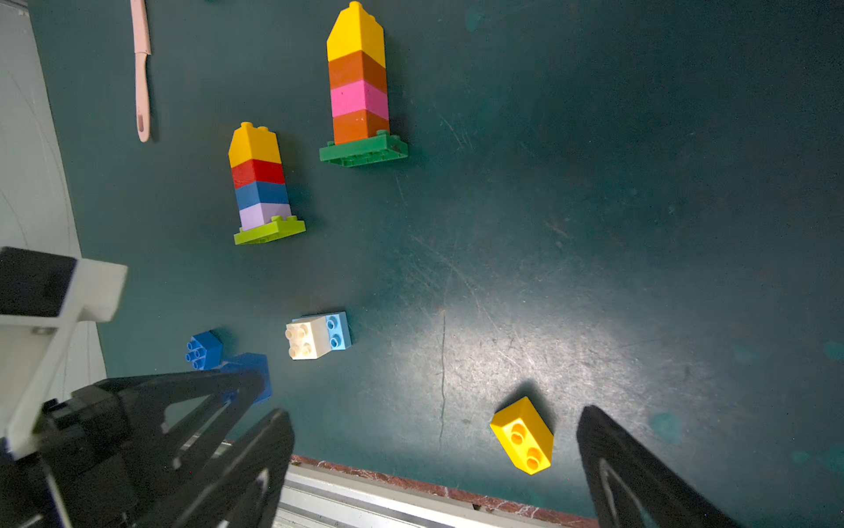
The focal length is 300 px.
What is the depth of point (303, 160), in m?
0.289
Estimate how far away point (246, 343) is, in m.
0.355
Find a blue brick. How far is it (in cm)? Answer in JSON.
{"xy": [203, 356], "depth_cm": 36.4}
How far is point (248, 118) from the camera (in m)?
0.317
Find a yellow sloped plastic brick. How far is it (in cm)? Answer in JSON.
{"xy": [356, 34], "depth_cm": 21.2}
